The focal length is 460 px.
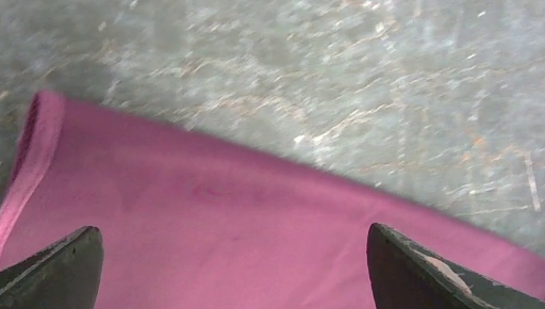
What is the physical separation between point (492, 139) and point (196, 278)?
25.1 centimetres

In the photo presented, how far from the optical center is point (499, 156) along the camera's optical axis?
366mm

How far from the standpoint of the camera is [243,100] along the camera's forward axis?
217 millimetres

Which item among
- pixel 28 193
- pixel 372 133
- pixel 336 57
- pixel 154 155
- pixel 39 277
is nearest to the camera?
pixel 39 277

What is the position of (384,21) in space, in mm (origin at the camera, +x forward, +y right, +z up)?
(264, 61, 73)

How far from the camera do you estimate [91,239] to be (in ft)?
0.435

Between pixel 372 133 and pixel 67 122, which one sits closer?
pixel 67 122

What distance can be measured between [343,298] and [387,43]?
0.509ft

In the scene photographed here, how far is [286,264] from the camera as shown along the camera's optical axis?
0.253 metres

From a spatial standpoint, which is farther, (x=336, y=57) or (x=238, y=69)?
(x=336, y=57)

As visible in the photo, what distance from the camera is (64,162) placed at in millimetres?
172

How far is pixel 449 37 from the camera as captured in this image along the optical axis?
0.985 ft

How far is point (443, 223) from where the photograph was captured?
33.5cm

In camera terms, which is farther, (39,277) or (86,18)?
(86,18)

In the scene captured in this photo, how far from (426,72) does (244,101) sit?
13.4 centimetres

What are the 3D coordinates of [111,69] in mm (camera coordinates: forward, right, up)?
(178, -63, 33)

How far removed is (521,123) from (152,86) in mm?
306

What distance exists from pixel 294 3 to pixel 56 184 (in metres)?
0.136

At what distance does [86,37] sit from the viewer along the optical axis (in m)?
0.170

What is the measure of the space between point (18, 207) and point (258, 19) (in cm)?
13.0

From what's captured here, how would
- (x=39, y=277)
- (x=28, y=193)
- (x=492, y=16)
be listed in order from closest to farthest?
(x=39, y=277) < (x=28, y=193) < (x=492, y=16)

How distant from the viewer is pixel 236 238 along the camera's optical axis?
229mm

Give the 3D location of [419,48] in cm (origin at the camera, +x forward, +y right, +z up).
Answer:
(28.6, 8.7, 6.3)
